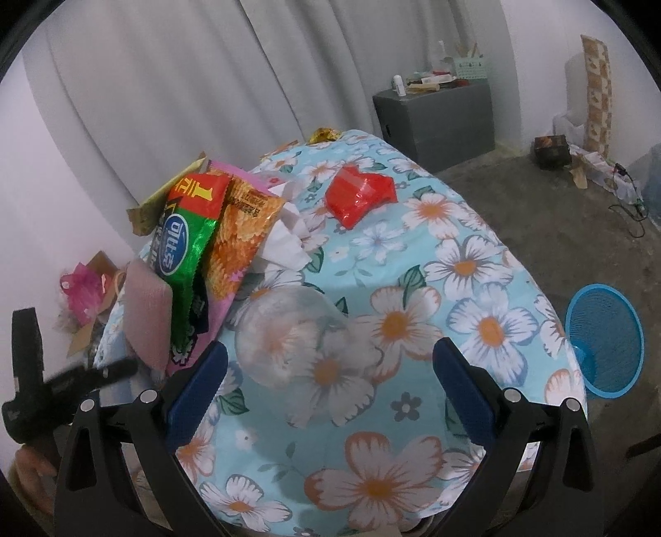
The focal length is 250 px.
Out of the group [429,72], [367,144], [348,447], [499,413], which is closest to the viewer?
[499,413]

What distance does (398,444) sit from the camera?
0.338 feet

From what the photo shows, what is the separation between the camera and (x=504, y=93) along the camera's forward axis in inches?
31.63

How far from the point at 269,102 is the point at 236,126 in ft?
0.586

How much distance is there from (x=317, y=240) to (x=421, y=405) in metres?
0.164

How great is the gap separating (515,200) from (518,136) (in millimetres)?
521

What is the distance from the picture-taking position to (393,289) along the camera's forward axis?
170 millimetres

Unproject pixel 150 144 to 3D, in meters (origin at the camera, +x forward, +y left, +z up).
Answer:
(0.843, 0.828, 0.591)

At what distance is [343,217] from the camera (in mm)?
226

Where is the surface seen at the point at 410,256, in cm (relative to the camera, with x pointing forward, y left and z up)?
(18.3, -6.2, 1.2)

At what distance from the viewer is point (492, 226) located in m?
0.760

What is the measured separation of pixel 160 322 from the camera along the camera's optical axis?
15.8cm

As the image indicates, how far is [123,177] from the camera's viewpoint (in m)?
0.879

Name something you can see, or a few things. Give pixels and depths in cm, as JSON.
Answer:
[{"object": "floral tabletop", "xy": [413, 331], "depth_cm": 14.5}]

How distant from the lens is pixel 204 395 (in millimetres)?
78

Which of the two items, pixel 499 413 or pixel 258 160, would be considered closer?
pixel 499 413

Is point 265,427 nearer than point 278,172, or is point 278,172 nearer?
point 265,427

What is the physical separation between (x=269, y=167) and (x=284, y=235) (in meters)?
0.258
